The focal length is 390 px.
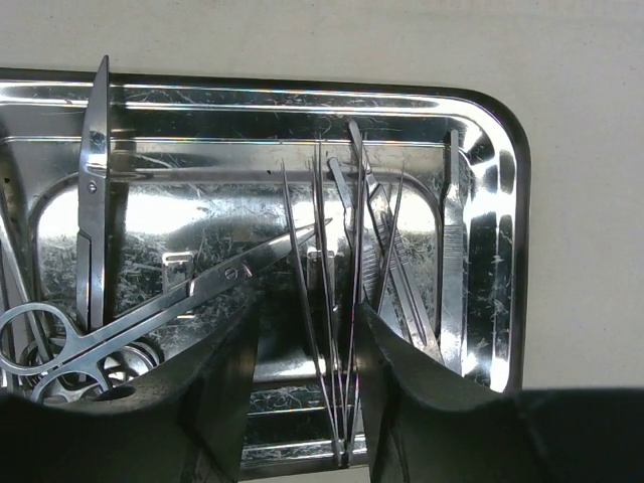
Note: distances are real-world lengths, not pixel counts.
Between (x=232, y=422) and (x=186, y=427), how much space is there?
3.5 centimetres

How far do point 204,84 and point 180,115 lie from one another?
0.62 inches

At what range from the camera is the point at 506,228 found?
17.8 cm

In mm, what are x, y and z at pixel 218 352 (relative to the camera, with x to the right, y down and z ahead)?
(-27, 26, 96)

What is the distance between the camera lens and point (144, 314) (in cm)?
15.5

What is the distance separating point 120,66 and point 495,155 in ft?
0.529

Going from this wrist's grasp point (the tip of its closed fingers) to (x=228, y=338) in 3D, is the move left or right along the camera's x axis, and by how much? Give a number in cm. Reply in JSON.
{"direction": "left", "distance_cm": 1.9}

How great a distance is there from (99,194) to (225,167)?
0.156 feet

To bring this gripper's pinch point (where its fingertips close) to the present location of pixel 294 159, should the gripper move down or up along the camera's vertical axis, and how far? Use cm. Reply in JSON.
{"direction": "up", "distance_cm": 6.0}

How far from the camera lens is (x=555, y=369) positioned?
0.193m

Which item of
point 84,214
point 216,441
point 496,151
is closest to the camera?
point 216,441

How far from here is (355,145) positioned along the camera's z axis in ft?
0.548

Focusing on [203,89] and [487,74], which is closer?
[203,89]

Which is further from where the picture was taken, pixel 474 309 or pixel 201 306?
pixel 474 309

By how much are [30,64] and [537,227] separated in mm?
225

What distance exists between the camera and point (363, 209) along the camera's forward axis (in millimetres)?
168

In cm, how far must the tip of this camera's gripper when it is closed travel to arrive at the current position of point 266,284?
2.6

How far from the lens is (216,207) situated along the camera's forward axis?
0.160 meters

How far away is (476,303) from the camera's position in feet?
0.596

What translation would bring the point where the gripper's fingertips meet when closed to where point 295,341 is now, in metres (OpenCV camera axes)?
(-0.006, 0.017, 0.021)

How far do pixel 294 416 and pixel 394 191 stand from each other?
0.354ft

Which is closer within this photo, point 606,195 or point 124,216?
point 124,216

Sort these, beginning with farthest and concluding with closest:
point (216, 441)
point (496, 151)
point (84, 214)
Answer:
point (496, 151) > point (84, 214) > point (216, 441)

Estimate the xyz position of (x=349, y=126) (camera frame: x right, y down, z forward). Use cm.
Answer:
(0.9, -5.0, 16.5)

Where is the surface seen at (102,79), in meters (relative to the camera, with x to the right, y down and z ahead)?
(-0.081, -0.059, 0.138)

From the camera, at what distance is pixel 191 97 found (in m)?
0.152

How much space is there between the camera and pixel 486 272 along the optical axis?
0.181 meters
